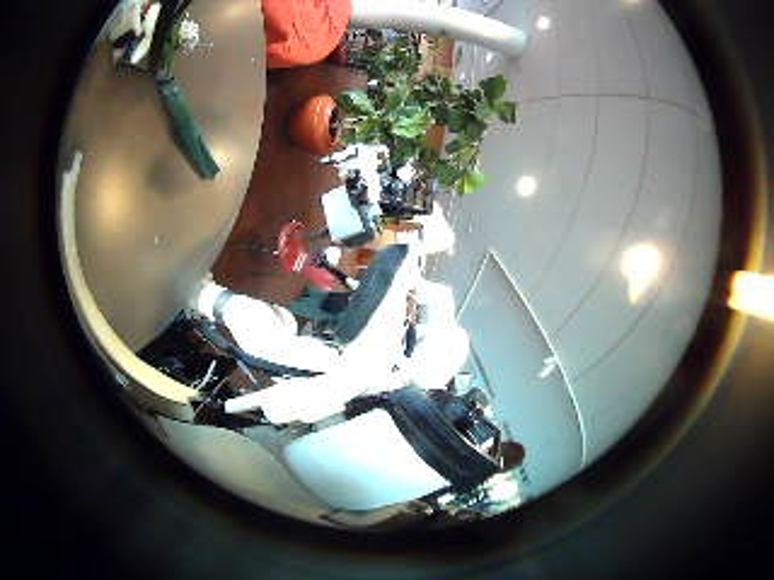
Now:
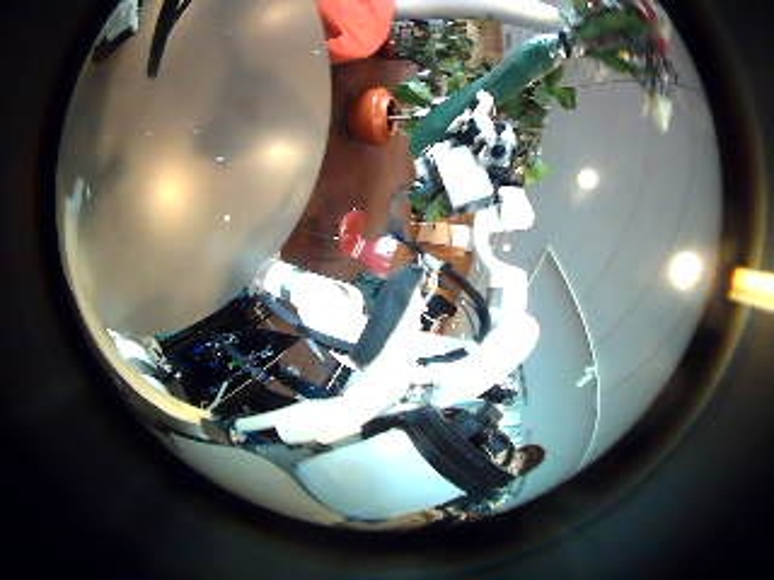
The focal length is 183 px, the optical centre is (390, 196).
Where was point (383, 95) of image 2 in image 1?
[327, 103]
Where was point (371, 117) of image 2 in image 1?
[313, 124]
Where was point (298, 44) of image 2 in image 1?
[235, 51]
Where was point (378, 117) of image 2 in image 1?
[320, 125]
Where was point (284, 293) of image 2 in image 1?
[217, 316]
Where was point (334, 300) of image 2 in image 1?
[266, 322]
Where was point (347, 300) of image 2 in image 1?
[278, 322]
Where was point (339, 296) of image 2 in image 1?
[271, 317]
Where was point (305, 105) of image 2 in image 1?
[235, 115]
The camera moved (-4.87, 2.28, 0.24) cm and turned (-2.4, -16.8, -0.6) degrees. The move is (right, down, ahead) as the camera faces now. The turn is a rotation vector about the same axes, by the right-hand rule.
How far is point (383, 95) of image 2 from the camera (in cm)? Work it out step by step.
In image 1: (327, 103)
Lens distortion: too large to triangulate
Depth: about 175.7 cm
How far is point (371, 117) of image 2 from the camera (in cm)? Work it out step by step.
In image 1: (313, 124)
Lens distortion: small
Without the rotation = (313, 124) rotated by (2.4, 16.8, 0.6) degrees = (371, 120)
Shift in y = 120 - 117 = 3 px, too small to triangulate
Depth: about 172.4 cm
